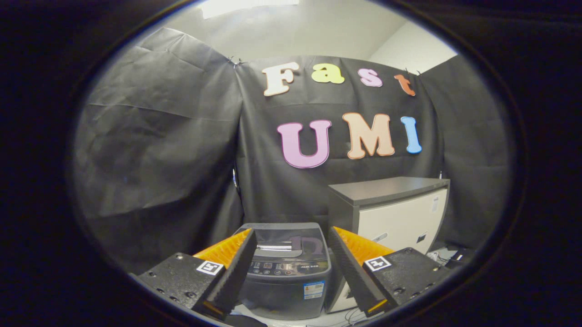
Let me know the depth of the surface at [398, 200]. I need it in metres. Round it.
roughly 0.28 m
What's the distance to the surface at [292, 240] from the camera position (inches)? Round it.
roughly 19 in
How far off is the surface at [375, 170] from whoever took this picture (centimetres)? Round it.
roughly 77 cm
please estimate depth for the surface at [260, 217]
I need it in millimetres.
roughly 797 mm
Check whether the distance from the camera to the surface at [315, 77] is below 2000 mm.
yes
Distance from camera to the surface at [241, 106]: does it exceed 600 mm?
yes
